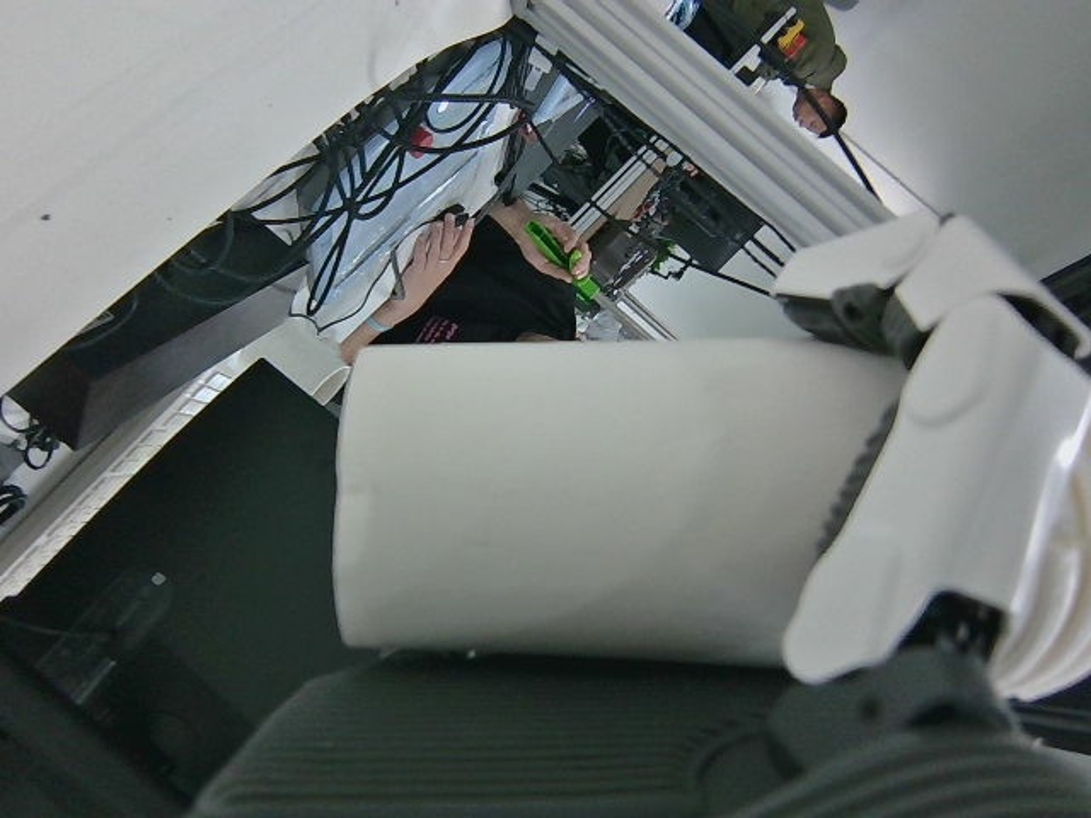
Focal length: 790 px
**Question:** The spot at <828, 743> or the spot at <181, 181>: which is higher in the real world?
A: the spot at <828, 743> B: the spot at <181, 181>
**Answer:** A

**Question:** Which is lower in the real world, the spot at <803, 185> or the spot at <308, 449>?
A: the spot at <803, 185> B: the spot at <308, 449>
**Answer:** B

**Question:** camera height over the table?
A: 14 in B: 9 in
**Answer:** B

